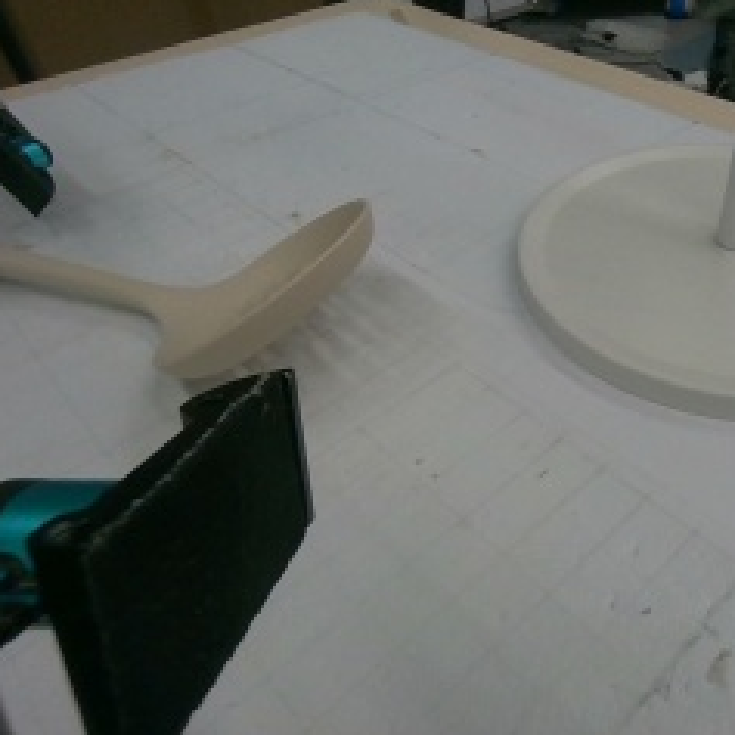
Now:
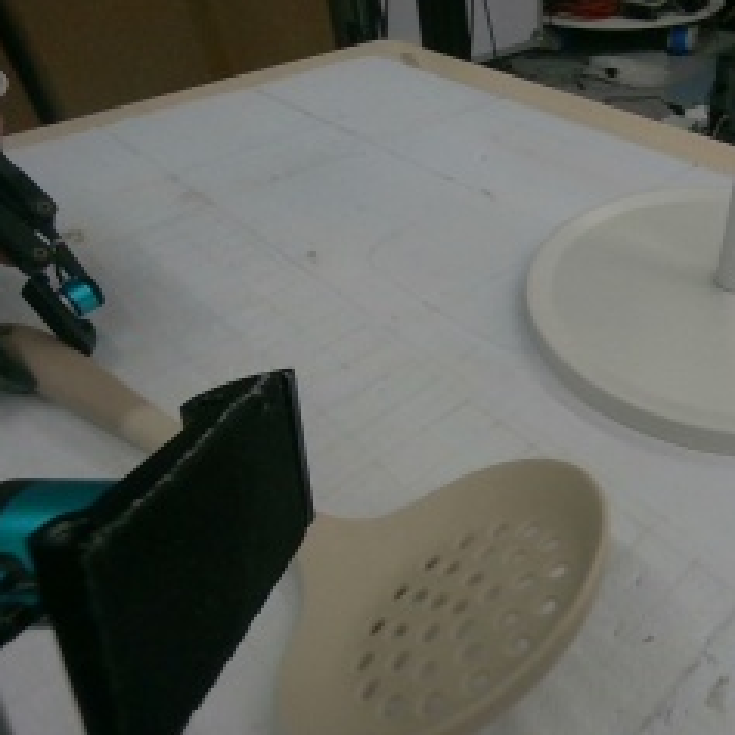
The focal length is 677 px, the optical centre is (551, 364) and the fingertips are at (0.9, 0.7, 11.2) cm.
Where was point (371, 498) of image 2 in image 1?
[355, 467]
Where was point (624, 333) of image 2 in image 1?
[621, 294]
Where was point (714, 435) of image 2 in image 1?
[716, 400]
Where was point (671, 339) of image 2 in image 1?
[670, 300]
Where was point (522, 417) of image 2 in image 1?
[514, 381]
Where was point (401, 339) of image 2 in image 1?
[387, 301]
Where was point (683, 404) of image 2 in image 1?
[683, 367]
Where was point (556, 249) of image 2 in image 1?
[550, 208]
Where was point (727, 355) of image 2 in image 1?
[729, 316]
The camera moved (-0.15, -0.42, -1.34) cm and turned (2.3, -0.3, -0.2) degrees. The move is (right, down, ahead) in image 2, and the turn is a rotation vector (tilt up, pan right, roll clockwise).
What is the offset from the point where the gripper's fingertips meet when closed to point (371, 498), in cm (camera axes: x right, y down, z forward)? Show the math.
Match in image 1: (355, 467)
Lens distortion: small
With the camera's turn undone = (355, 467) rotated by (-2.3, 0.3, 0.2) degrees = (357, 494)
Shift in x = 357 − 371 = -14 px
Pixels from centre = 357 − 551 = -194 px
Depth = (focal length × move right − pixels from centre × move ahead) ÷ shift = (677 × (-0.15) − (-194) × (-1.34)) ÷ (-14) = (-101.55 − 259.96) ÷ (-14) = -361.51 ÷ (-14) = 25.8 cm
Right of the camera = (x − centre x) × depth ÷ focal length = (371 − 551) × 25.8 ÷ 677 = -6.9 cm
Down from the camera = (y − centre y) × depth ÷ focal length = (498 − 364) × 25.8 ÷ 677 = 5.1 cm
From the fingertips = (right, down, depth) − fingertips = (-6.9, 5.1, 25.8) − (0.9, 0.7, 11.2) = (-7.8, 4.4, 14.6) cm
Between the fingers? no
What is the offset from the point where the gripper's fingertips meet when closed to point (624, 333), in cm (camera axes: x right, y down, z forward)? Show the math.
Match in image 1: (621, 294)
Lens distortion: small
With the camera's turn undone = (621, 294) rotated by (-2.3, 0.3, 0.2) degrees = (625, 322)
Shift in y = 322 − 333 = -11 px
Pixels from centre = 322 − 364 = -42 px
Depth = (focal length × move down − pixels from centre × move ahead) ÷ shift = (677 × (-0.42) − (-42) × (-1.34)) ÷ (-11) = (-284.34 − 56.28) ÷ (-11) = -340.62 ÷ (-11) = 31.0 cm
Right of the camera = (x − centre x) × depth ÷ focal length = (624 − 551) × 31.0 ÷ 677 = 3.3 cm
Down from the camera = (y − centre y) × depth ÷ focal length = (333 − 364) × 31.0 ÷ 677 = -1.4 cm
From the fingertips = (right, down, depth) − fingertips = (3.3, -1.4, 31.0) − (0.9, 0.7, 11.2) = (2.4, -2.1, 19.8) cm
Between the fingers? no
